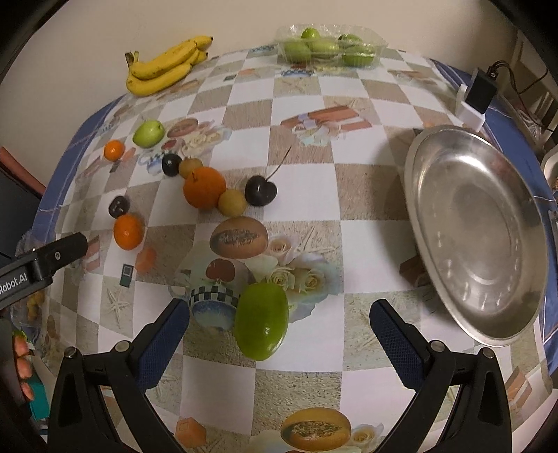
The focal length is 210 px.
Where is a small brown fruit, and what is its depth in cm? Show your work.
Pixel: (232, 202)
Edges: (217, 202), (247, 202)
Span in the image = 247 - 217 = 30 px
Real span ~ 2.6 cm
Depth = focal length * real span / span in the image = 210 * 2.6 / 30 = 18.2 cm
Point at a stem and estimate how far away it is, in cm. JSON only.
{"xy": [281, 162], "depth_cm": 20.8}
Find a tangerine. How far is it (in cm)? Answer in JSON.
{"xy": [128, 231], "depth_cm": 18.0}
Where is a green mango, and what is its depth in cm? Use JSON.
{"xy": [262, 320], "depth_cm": 13.1}
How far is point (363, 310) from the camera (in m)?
0.151
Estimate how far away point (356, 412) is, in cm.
11.9
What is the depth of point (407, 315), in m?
0.143
